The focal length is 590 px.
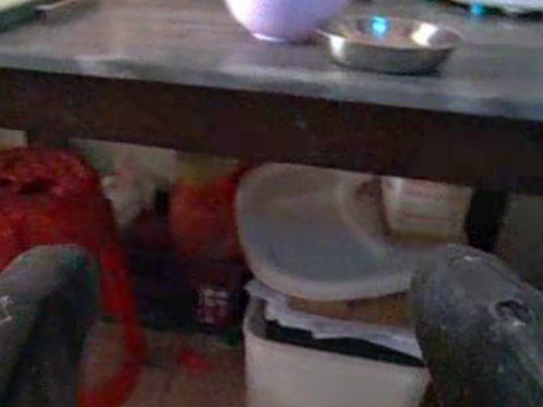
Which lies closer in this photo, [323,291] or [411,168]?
[411,168]

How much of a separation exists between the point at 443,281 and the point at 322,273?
846mm

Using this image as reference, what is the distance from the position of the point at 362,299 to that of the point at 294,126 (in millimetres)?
473

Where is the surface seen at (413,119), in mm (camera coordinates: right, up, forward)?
(114, 67, 496)

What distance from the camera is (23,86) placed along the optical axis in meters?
0.538

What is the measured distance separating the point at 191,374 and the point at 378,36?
29.44 inches

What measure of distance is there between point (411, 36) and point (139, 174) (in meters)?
0.686

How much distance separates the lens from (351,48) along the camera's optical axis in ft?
1.669

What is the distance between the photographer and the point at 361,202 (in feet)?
3.725

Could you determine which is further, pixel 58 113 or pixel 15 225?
pixel 15 225

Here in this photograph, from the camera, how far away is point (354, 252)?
0.988 metres

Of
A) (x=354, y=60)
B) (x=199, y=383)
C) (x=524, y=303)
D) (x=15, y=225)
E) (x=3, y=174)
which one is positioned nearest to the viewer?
(x=524, y=303)

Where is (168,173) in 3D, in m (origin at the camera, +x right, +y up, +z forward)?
(-0.202, 0.058, 1.147)

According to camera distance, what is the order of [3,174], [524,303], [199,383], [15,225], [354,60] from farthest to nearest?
[199,383]
[3,174]
[15,225]
[354,60]
[524,303]

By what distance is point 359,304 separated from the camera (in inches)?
36.30

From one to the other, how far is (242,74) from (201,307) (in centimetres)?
75.1

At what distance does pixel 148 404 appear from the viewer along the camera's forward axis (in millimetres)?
1020

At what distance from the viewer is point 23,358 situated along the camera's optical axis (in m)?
0.065

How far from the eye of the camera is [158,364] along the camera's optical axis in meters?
1.105

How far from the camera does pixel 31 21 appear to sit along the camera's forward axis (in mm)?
635

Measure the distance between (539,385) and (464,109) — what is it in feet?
1.469

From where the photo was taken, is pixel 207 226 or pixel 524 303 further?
pixel 207 226

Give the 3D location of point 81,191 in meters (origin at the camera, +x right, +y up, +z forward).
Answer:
(-0.263, 0.016, 0.801)
